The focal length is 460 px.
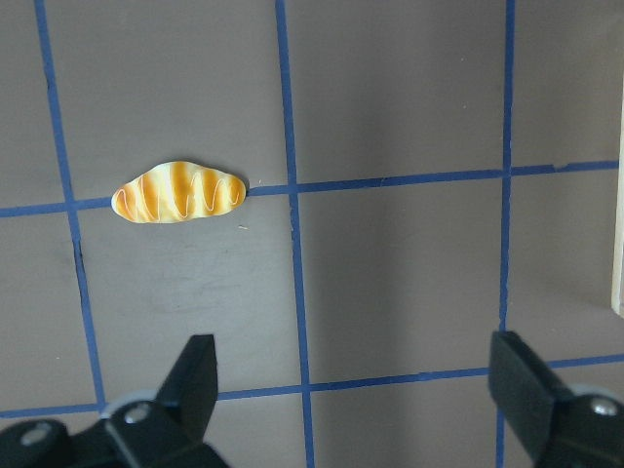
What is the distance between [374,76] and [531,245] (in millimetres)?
262

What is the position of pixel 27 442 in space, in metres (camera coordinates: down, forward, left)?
(0.041, 0.089, 0.058)

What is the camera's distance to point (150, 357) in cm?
52.2

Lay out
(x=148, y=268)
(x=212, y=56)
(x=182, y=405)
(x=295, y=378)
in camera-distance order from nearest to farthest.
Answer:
(x=182, y=405)
(x=212, y=56)
(x=148, y=268)
(x=295, y=378)

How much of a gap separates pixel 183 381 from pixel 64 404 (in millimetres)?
515

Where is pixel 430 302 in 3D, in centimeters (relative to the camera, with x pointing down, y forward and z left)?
(8.1, 53.0, -12.8)

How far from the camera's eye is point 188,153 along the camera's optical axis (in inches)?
18.95

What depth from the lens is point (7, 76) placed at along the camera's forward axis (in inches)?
17.98

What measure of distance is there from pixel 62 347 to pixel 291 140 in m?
0.346

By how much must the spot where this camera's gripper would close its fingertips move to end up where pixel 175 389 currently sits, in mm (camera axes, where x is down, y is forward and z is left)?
(0, -48, 46)

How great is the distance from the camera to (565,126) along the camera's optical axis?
50.0 cm

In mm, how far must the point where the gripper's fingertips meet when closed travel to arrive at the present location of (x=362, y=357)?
396

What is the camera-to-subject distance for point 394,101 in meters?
0.484

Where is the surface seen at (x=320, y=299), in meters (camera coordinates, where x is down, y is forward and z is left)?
(0.077, 0.521, 0.000)

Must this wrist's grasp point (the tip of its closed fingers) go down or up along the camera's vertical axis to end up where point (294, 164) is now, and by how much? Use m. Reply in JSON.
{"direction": "up", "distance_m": 0.112}

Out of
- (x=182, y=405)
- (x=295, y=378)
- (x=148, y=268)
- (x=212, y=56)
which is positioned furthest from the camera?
(x=295, y=378)

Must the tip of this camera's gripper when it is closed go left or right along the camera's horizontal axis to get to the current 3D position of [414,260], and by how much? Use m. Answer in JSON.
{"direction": "right", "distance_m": 0.096}

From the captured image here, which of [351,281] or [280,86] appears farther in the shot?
[351,281]

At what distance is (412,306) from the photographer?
1.738 ft

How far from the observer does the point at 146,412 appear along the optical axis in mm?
99

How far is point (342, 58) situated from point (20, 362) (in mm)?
489

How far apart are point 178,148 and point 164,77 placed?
2.85 inches

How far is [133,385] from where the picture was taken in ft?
1.730

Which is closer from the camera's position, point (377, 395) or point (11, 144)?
point (11, 144)

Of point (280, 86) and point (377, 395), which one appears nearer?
point (280, 86)

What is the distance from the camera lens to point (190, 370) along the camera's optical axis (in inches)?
4.67

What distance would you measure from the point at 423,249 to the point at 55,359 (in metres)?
0.436
